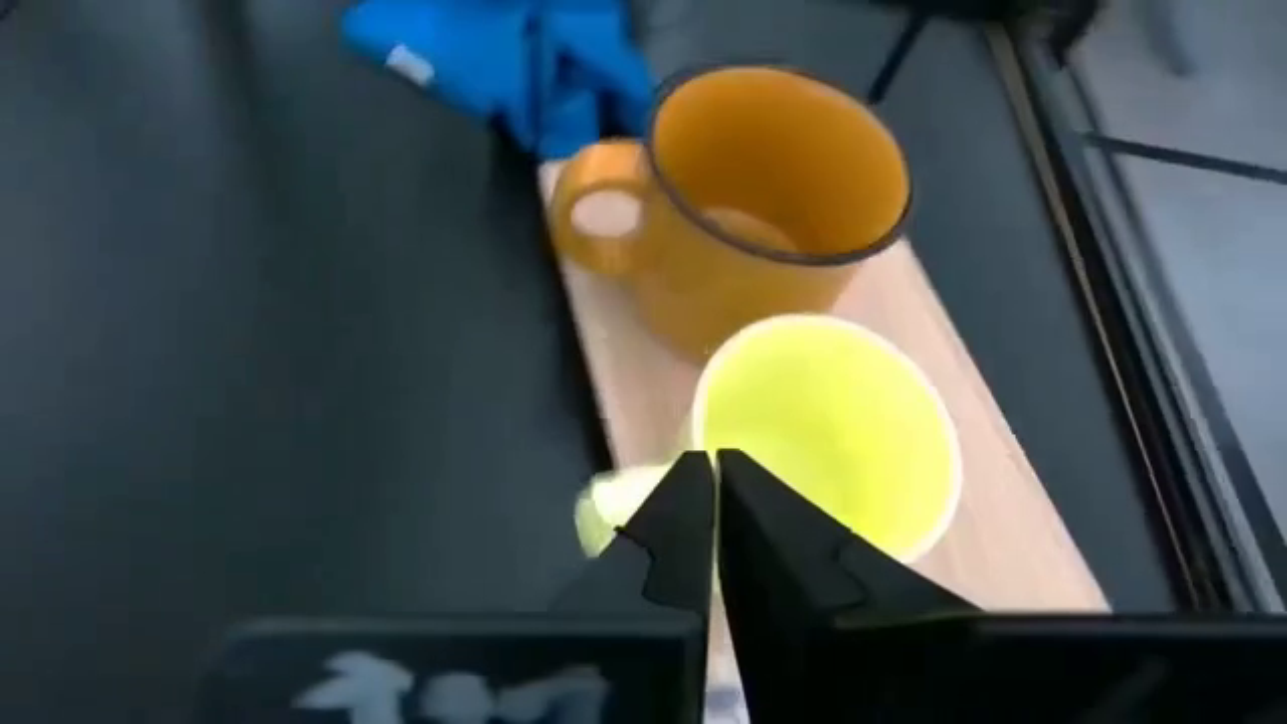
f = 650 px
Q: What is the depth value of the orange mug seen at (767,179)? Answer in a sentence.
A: Measured from the camera, the orange mug seen at (767,179) is 0.304 m away.
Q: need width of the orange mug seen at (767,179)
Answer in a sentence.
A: Edge to edge, the orange mug seen at (767,179) spans 0.126 m.
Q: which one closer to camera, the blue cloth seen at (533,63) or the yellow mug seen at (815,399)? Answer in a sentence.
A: Comparing the blue cloth seen at (533,63) with the yellow mug seen at (815,399), the nearer to the camera is the yellow mug.
